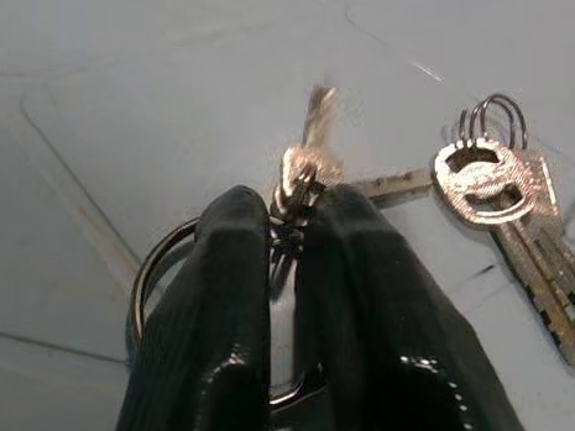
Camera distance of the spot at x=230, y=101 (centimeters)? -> 13
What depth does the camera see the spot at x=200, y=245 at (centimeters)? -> 8
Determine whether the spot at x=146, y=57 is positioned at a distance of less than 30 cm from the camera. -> yes
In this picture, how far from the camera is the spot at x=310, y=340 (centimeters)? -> 10
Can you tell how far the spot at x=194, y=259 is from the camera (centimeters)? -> 8
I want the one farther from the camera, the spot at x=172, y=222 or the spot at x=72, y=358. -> spot at x=172, y=222
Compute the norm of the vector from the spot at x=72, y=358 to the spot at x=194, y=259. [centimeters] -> 3
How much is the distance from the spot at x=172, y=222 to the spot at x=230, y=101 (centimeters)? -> 4
